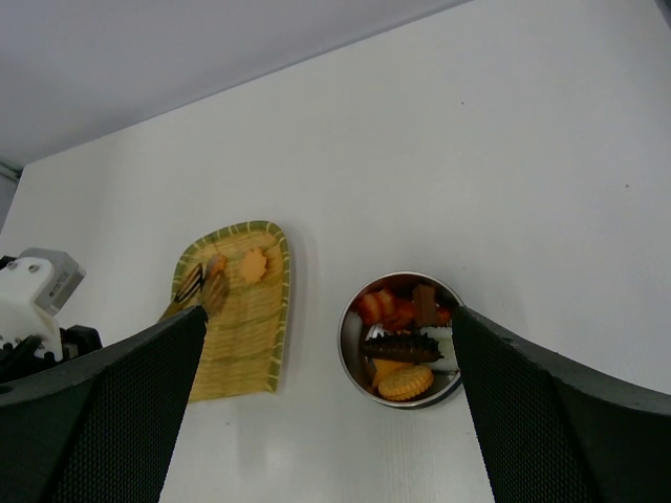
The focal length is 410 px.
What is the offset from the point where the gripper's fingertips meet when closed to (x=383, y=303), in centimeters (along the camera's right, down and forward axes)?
(4.8, 2.5, 23.6)

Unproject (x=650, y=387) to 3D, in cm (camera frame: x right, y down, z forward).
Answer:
(25.3, 10.6, 32.5)

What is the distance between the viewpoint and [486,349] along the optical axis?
0.117m

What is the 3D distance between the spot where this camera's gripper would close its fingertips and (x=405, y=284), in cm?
25.5

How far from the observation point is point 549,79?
0.468 m

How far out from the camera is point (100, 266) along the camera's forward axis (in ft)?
2.118

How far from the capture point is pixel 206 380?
0.458 m

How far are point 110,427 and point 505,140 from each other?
1.552ft

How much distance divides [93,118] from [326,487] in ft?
2.542

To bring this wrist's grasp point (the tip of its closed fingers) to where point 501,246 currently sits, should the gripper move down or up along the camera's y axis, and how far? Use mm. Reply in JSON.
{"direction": "up", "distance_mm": 29}

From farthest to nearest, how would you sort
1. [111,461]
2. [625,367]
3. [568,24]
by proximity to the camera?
[568,24]
[625,367]
[111,461]

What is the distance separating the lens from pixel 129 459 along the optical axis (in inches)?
3.76

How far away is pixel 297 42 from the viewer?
65.0 centimetres

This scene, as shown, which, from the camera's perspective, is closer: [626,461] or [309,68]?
[626,461]

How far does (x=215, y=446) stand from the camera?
45.0cm

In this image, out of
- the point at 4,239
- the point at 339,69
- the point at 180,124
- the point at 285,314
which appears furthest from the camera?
the point at 4,239

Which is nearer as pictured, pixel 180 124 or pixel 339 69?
pixel 339 69

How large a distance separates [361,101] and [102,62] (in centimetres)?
44.5

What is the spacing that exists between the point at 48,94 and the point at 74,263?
0.612m

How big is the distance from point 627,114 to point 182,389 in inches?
19.27

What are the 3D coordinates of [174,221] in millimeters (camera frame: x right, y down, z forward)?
(-243, -51, 620)

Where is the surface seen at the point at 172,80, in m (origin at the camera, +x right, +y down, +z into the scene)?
(-0.283, -0.304, 0.708)

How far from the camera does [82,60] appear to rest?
2.190 feet

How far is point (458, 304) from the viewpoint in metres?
0.364

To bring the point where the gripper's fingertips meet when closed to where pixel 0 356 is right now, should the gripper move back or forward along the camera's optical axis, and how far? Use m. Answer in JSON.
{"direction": "forward", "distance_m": 0.117}

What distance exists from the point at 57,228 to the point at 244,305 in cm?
46.9

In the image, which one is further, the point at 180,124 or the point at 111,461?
the point at 180,124
